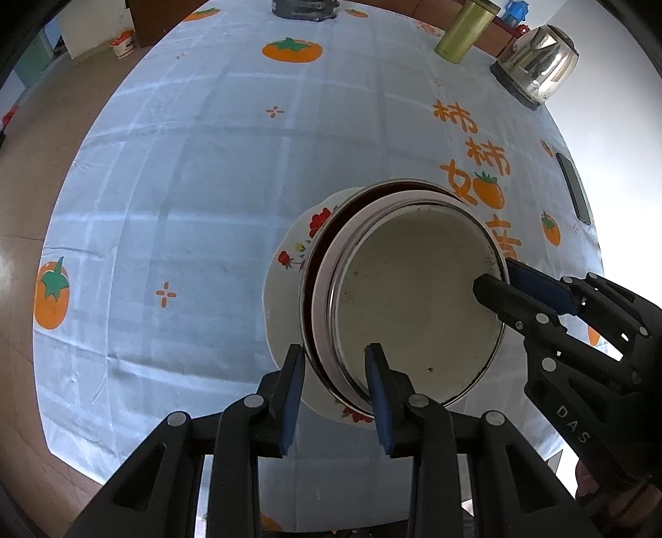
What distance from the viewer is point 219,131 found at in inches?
9.10

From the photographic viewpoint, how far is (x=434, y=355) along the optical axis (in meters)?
0.144

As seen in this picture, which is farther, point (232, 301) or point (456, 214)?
point (232, 301)

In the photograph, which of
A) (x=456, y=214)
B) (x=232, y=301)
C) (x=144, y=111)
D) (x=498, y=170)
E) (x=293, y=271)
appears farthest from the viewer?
(x=498, y=170)

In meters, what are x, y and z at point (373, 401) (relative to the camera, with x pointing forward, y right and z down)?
(0.094, 0.017, 0.053)

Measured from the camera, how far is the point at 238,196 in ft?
0.719

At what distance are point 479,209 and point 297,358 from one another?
0.273 m

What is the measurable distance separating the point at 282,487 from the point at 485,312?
0.220 meters

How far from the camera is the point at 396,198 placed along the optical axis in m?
0.115

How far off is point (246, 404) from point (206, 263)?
159mm

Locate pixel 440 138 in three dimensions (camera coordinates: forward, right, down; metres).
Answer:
(0.283, 0.140, -0.170)

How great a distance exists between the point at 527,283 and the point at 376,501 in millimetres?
239

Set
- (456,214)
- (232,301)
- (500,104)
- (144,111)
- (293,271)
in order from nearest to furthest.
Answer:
(456,214)
(293,271)
(232,301)
(144,111)
(500,104)

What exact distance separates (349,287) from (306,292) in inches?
1.75

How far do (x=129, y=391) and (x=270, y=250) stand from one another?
18.8 cm

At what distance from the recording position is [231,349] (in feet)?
0.623

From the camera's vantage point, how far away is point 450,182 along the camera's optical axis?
0.267 m

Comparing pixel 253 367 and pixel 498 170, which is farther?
pixel 498 170

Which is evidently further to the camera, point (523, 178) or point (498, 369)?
point (523, 178)

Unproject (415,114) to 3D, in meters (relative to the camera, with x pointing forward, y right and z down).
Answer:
(0.285, 0.111, -0.205)

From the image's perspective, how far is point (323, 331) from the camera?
0.343ft

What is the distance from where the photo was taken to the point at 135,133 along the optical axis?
215 mm

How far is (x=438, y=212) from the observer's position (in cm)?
12.4
